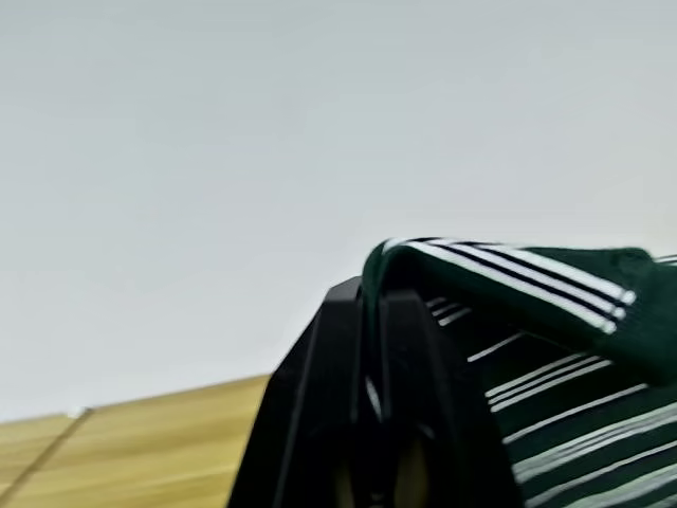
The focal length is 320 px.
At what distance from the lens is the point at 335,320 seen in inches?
2.75

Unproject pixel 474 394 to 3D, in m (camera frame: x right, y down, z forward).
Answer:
(0.024, 0.022, 0.058)

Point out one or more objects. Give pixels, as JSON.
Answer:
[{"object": "plain pale wall", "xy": [317, 128]}]

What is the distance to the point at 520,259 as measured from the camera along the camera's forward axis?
3.59 inches

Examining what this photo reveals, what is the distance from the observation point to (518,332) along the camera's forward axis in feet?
0.298

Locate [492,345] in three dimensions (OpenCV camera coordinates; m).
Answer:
(0.043, 0.022, 0.093)

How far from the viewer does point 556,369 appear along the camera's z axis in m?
0.097

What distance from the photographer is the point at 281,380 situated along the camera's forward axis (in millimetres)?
61

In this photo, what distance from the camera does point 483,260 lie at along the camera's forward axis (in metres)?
0.087

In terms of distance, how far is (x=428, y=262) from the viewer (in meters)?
0.085

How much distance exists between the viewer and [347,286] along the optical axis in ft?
0.263
